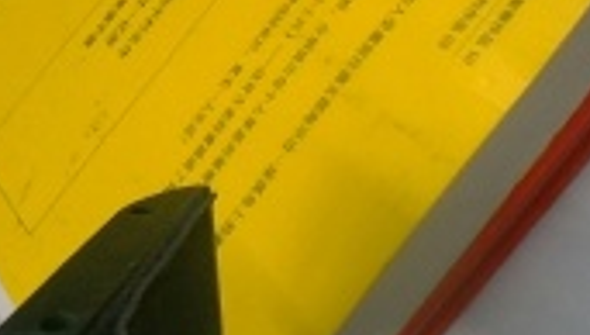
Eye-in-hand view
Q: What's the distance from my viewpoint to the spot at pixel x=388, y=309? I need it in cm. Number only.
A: 11.6
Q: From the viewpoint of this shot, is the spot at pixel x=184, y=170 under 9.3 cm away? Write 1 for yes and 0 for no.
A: 0
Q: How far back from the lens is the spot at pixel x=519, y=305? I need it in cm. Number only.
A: 12.2
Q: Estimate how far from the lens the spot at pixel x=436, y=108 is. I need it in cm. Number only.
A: 11.4
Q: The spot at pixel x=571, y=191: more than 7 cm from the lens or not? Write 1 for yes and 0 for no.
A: 1
